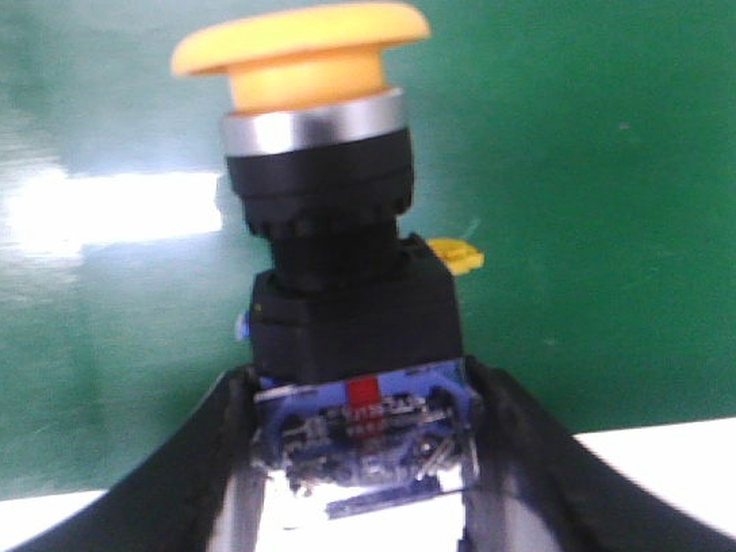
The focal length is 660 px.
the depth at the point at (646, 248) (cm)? 18.2 cm
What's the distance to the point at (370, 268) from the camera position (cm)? 11.0 cm
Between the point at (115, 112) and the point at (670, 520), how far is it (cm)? 15.3 cm
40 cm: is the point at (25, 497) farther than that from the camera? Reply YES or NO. NO
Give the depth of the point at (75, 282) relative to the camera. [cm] 17.5 cm
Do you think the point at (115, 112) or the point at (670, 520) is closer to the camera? the point at (670, 520)
